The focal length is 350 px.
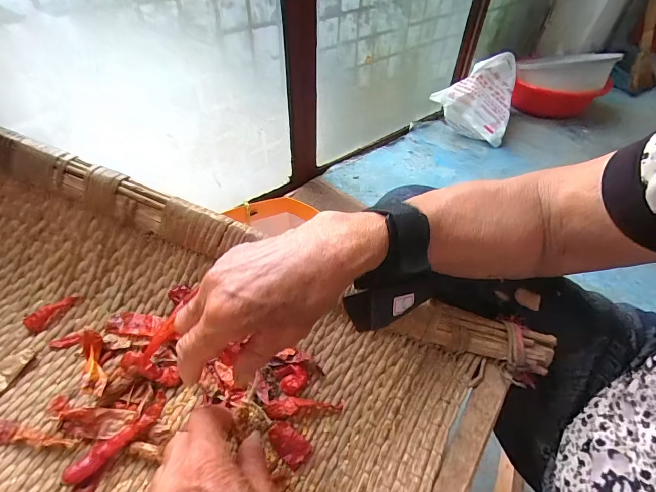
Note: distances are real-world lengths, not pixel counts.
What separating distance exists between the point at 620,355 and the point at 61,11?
897 millimetres

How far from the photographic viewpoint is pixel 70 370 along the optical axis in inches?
12.75

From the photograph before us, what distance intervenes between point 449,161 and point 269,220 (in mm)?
937

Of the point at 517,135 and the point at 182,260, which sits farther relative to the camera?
the point at 517,135

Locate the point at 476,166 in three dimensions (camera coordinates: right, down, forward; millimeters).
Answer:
(546, -295, 1303)

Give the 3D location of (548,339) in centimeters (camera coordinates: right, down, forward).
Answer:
(18.7, 7.9, 29.9)

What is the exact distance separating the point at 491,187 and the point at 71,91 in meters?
0.78

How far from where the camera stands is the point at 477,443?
0.27m

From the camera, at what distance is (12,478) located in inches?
10.39

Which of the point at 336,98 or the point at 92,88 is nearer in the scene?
the point at 92,88

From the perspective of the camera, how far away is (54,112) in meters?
0.68

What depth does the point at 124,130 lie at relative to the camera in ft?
2.55

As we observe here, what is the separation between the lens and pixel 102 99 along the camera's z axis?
2.364 feet

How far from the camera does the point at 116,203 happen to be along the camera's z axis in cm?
35.0

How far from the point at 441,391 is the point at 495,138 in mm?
1275

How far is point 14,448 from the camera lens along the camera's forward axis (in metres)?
0.28

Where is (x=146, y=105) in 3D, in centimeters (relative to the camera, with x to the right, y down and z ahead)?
(-40.5, -31.4, 79.0)

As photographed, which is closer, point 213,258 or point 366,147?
point 213,258

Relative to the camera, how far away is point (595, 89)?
149.9 centimetres

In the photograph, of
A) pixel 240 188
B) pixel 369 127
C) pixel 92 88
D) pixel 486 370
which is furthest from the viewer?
pixel 369 127

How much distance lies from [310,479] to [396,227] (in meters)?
0.20

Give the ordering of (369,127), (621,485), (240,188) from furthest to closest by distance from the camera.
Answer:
(369,127) → (240,188) → (621,485)

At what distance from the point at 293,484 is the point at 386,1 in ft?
3.92
